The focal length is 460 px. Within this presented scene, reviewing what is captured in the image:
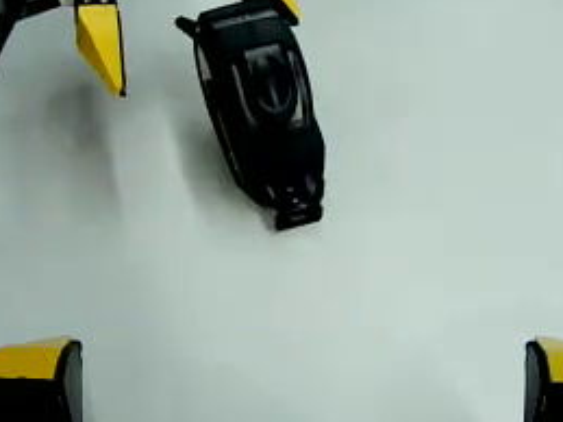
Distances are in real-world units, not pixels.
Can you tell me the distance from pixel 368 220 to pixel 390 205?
15 millimetres

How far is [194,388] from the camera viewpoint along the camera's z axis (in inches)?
6.65

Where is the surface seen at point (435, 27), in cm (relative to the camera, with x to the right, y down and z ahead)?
(13.4, -15.4, 35.8)

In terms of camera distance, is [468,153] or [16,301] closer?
[16,301]

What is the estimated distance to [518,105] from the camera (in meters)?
0.271

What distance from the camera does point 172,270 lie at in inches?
8.26

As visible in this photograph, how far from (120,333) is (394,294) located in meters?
0.117

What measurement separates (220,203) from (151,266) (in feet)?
0.164

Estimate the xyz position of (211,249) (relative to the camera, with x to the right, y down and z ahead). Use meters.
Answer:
(-0.033, 0.018, 0.217)

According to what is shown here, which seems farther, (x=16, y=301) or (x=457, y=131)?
(x=457, y=131)

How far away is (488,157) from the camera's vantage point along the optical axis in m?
0.240

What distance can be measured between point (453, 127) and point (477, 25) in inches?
6.42

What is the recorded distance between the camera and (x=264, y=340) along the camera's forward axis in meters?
0.182

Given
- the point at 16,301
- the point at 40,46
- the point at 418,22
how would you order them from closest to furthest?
1. the point at 16,301
2. the point at 418,22
3. the point at 40,46

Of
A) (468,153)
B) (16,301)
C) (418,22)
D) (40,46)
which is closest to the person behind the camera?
(16,301)

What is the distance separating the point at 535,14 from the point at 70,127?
16.69 inches

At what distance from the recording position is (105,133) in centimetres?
29.3

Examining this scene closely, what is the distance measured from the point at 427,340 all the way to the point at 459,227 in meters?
0.063

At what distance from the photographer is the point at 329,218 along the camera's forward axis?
22.3 centimetres

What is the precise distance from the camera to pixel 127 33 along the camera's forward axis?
411mm

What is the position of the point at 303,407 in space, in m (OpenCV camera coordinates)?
(0.008, 0.073, 0.160)

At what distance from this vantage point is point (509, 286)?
18.4cm

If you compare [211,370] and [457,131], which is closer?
[211,370]
